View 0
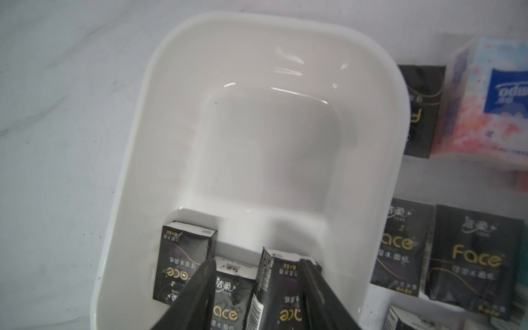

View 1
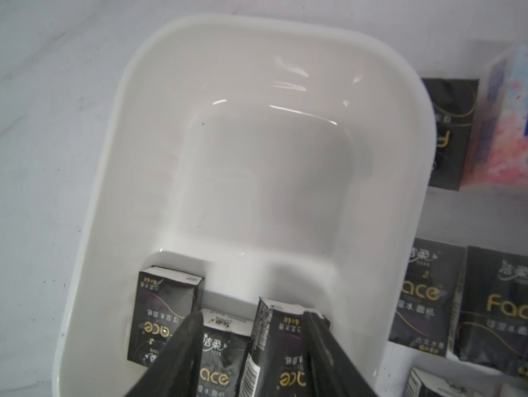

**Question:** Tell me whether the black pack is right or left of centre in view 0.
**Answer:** right

